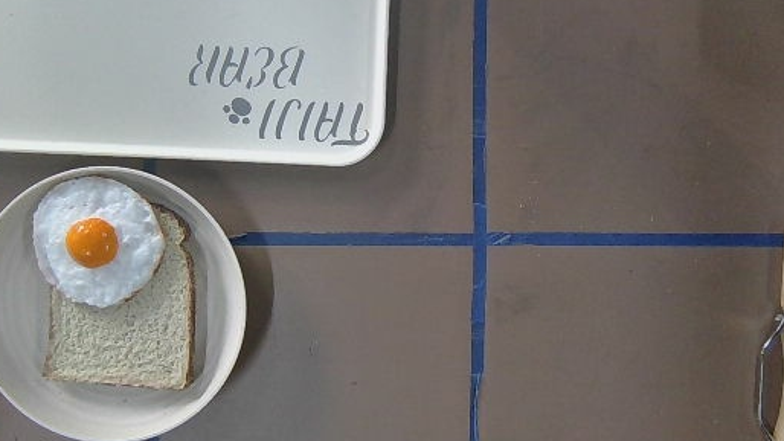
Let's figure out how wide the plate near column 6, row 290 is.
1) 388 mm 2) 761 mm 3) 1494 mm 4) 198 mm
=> 4)
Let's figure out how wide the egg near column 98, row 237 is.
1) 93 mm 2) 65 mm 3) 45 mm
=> 1)
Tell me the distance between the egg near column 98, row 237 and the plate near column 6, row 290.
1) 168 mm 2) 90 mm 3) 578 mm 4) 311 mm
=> 2)
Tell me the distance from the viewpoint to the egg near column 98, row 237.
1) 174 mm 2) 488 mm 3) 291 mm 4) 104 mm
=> 2)
